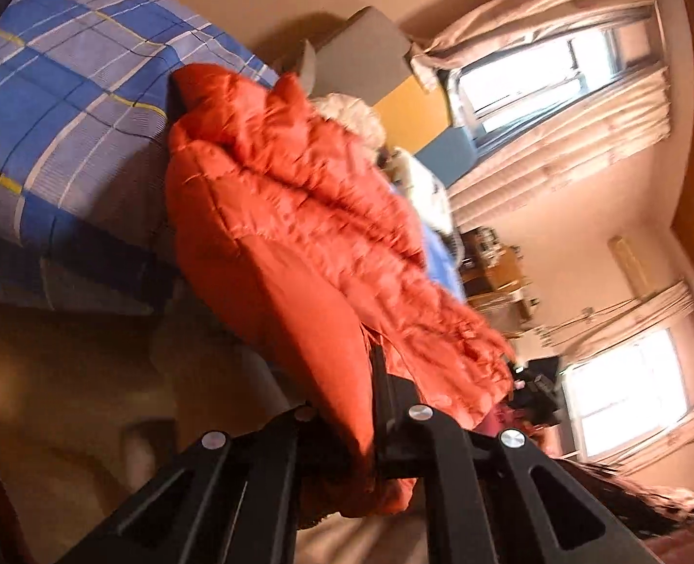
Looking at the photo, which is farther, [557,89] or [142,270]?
[557,89]

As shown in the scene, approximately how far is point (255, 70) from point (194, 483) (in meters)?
0.643

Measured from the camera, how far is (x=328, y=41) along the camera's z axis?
925mm

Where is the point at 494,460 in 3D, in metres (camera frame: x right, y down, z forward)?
(0.038, 0.047, 0.061)

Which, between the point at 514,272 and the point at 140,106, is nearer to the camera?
the point at 140,106

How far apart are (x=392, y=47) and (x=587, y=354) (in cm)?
316.4

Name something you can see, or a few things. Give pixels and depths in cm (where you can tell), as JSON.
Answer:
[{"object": "grey headboard panel", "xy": [358, 55], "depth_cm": 99.6}, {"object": "cluttered wooden shelf", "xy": [494, 268]}]

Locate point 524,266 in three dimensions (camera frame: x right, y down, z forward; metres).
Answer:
(1.907, -0.165, 2.801)

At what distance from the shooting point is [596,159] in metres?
1.401

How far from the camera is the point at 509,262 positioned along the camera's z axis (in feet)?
8.103

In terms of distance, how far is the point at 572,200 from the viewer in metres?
2.100

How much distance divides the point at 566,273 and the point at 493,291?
1365mm

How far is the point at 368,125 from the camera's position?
3.651ft

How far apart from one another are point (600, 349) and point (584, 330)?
30.0cm

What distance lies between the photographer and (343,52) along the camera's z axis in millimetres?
973

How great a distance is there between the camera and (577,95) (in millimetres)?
1171

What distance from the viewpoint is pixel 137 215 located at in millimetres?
216

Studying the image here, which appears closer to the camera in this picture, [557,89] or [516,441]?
[516,441]
